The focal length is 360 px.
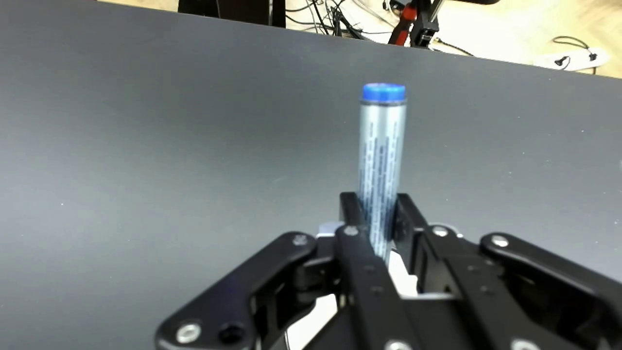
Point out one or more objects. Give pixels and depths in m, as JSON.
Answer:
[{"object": "marker", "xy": [380, 146], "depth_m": 0.152}]

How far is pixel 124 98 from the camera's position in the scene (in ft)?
1.11

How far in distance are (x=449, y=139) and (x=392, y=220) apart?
0.23 metres

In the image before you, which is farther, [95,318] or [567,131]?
[567,131]

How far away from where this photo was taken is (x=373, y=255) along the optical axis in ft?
0.35

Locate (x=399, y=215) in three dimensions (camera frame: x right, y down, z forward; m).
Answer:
(0.038, 0.017, 0.157)

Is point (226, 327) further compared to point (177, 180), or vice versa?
point (177, 180)

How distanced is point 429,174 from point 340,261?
0.848 feet

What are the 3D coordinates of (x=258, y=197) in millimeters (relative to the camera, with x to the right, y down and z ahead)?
(-48, 18, 314)

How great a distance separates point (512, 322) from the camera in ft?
0.25

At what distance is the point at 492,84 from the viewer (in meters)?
0.40

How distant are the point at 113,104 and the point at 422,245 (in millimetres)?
319

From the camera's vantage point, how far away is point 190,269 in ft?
0.93

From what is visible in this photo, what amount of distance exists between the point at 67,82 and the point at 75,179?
104mm

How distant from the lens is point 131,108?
0.34m

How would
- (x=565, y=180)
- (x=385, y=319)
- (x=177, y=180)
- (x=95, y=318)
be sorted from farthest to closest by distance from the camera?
(x=565, y=180) > (x=177, y=180) > (x=95, y=318) > (x=385, y=319)

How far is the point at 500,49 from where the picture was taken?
149.9 centimetres

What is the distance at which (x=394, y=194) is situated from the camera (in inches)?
6.29
